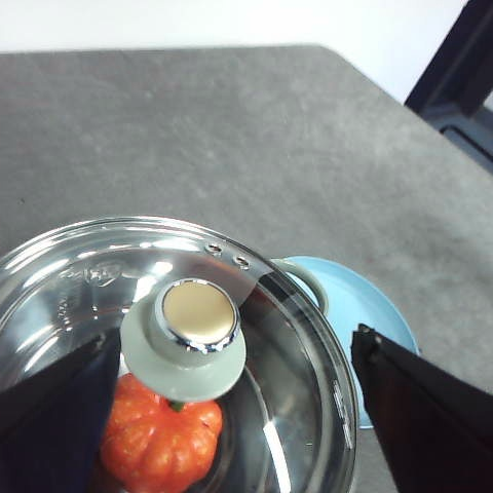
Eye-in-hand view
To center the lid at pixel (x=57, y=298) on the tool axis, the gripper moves 125 millimeters left and 74 millimeters down.
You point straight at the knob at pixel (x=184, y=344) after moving 26 millimeters left and 54 millimeters down.
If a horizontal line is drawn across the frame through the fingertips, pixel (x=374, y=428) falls below it.
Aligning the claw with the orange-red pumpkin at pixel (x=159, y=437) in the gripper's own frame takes 46 millimeters left and 131 millimeters down.
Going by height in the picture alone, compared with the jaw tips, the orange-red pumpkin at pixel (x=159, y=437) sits lower.
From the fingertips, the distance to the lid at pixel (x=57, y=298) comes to 227 millimeters.
